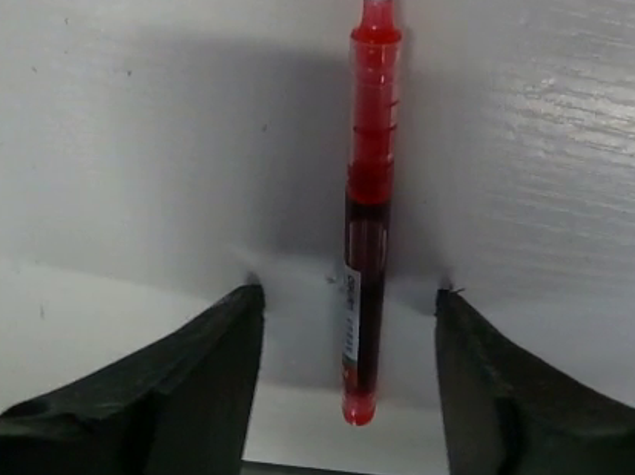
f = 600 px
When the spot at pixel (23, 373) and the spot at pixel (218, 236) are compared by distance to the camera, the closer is the spot at pixel (218, 236).
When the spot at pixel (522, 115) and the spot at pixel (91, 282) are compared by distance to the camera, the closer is the spot at pixel (522, 115).
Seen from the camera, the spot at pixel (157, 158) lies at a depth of 12.9 centimetres.
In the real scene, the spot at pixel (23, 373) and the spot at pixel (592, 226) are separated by 15.7 centimetres, point to point.
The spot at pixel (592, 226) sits 13.0 centimetres from the camera.
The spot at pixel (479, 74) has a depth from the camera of 11.1 centimetres.
